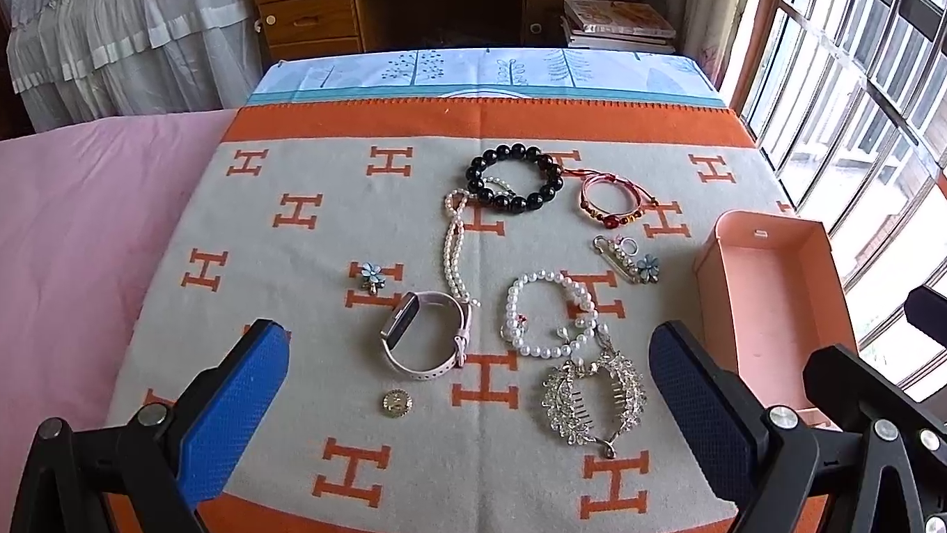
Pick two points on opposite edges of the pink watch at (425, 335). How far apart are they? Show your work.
True size ≈ 6.2 cm
Edges: (380, 332), (469, 338)
Size in pixels = √((469 − 380)² + (338 − 332)²) = 89 px
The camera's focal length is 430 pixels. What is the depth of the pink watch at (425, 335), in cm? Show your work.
Distance from the camera = focal length × true size ÷ size in pixels = 430 × 6.2 ÷ 89 = 30.0 cm
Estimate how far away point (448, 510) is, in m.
0.219
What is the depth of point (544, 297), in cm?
32.4
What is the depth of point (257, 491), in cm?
22.0
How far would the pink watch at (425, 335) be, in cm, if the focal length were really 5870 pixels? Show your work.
Distance from the camera = focal length × true size ÷ size in pixels = 5870 × 6.2 ÷ 89 = 408.9 cm
